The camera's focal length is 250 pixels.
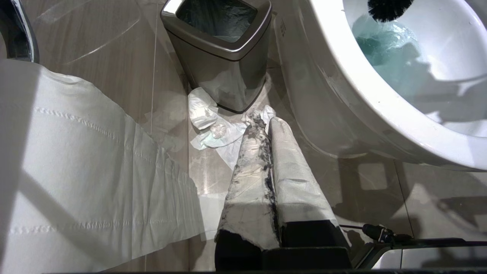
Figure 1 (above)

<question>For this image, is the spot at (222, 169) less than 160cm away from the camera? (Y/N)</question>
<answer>Y</answer>
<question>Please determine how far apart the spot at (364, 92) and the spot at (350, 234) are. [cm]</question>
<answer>57.2cm</answer>
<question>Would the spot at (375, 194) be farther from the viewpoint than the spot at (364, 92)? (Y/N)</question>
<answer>Y</answer>
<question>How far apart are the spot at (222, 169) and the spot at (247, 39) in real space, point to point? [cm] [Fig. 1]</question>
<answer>38.4cm</answer>
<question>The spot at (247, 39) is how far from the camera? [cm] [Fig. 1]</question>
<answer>51.7cm</answer>
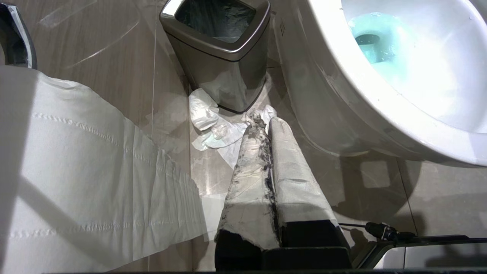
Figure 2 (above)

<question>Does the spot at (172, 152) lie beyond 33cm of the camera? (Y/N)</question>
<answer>Y</answer>
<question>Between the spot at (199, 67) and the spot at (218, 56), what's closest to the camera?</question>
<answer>the spot at (218, 56)</answer>
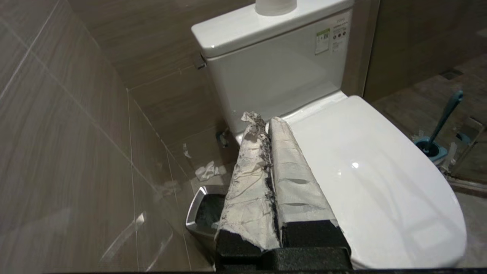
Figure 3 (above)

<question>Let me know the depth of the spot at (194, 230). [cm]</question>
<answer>79.6cm</answer>
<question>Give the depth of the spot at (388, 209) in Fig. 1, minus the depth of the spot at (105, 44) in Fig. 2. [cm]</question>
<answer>32.0cm</answer>
